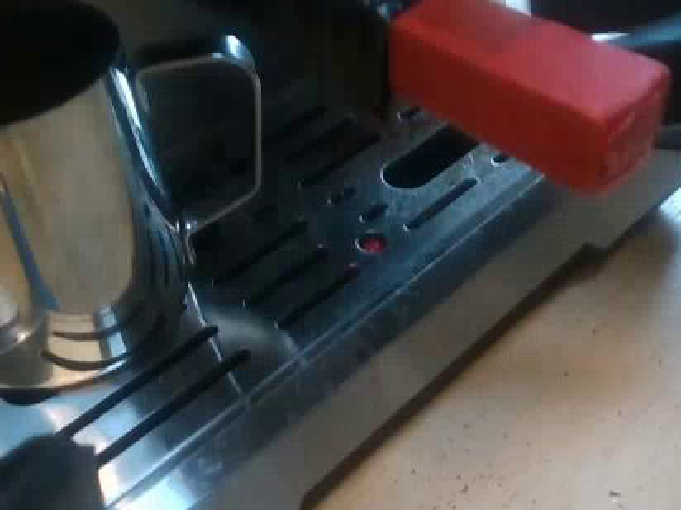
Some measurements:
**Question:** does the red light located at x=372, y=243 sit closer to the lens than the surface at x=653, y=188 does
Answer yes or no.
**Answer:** Yes.

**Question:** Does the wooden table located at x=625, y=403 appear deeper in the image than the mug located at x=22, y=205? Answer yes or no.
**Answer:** Yes.

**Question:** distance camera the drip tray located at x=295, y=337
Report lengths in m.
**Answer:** Somewhere near 0.312 m.

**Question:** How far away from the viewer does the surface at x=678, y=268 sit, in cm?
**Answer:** That's 40.1 cm.

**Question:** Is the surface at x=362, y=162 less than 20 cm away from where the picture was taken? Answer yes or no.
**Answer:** No.

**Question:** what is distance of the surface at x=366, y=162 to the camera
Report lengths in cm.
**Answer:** Approximately 37.7 cm.

